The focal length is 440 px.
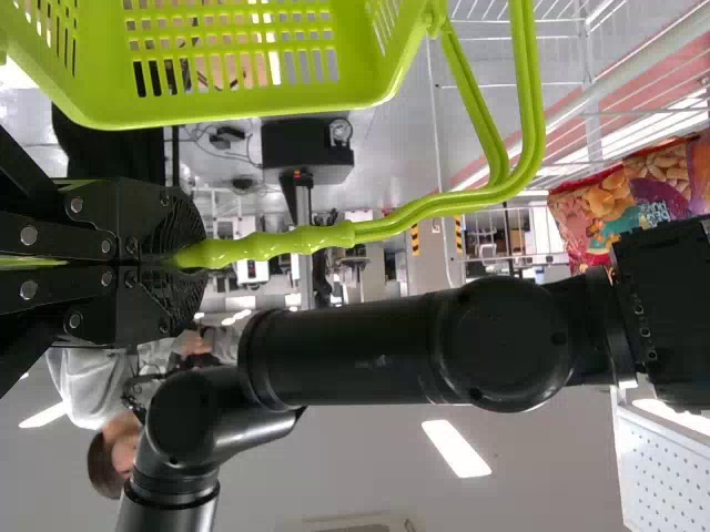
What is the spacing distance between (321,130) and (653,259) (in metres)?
2.632

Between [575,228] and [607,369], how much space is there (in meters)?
0.413

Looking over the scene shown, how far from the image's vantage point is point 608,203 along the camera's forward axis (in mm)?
548

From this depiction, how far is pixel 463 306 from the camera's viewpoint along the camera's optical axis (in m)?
0.239

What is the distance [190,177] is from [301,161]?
5.638ft

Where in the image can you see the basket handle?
(377, 229)

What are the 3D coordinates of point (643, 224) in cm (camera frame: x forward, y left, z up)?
(53.4, -35.8, 4.6)

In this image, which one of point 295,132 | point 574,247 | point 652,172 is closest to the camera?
point 652,172

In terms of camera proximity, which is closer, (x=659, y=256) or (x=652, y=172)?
(x=659, y=256)

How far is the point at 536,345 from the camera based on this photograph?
0.734ft

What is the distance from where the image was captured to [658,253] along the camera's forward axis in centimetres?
23.0

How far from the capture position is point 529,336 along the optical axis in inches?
8.88

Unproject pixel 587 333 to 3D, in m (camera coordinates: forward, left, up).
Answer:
(0.236, -0.127, -0.039)

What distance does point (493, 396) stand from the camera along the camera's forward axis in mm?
225

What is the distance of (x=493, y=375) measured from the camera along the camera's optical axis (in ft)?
0.739

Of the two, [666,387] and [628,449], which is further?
[628,449]

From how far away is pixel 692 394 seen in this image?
8.62 inches

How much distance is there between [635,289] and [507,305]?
6.8cm
